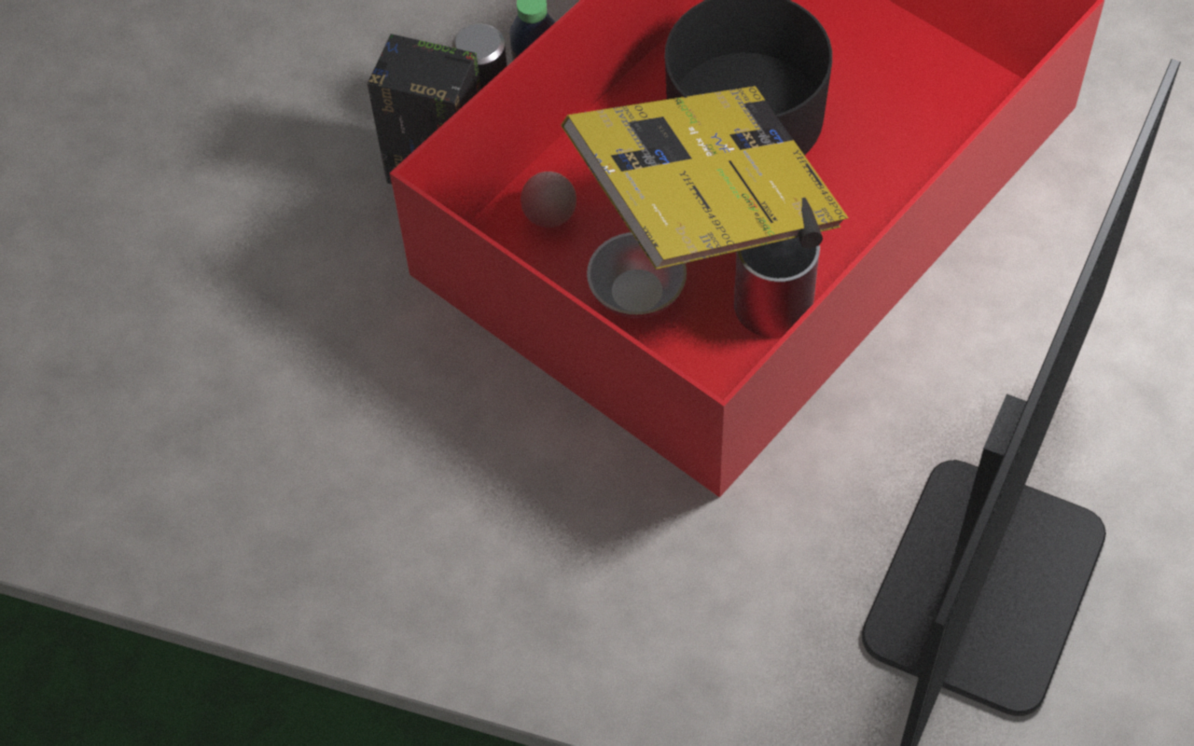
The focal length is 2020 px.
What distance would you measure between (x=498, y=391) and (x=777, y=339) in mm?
278

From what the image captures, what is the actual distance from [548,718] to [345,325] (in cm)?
46.6

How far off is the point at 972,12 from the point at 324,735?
1264 mm

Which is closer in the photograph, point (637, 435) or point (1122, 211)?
point (1122, 211)

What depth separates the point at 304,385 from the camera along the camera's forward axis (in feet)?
6.48

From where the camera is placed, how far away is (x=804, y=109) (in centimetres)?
201.7

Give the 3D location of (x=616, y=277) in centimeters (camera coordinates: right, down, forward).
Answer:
(1.9, -9.6, 202.1)

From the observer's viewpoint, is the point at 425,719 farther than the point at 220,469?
Yes

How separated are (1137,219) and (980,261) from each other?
0.17 meters

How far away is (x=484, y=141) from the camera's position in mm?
1997

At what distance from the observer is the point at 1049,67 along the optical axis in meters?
1.96

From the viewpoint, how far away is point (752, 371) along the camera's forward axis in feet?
5.80

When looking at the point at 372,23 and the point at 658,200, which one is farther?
the point at 372,23

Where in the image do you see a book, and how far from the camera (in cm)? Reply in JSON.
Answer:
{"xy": [701, 174], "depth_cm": 187.4}

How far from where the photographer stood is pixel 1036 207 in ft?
6.76

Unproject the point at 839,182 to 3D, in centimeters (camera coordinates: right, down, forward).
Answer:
(24.9, -19.7, 208.0)

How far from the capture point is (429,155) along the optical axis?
192.6 cm

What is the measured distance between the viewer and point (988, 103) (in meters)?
2.13

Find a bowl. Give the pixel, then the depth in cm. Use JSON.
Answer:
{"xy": [632, 279], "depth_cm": 202.0}
